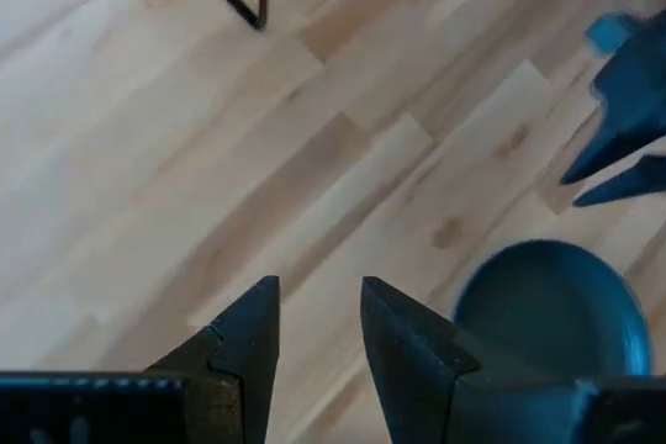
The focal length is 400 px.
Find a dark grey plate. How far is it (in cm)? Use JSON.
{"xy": [548, 302], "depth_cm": 37.2}
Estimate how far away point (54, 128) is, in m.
0.333
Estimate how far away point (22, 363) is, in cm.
30.6
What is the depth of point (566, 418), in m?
0.039
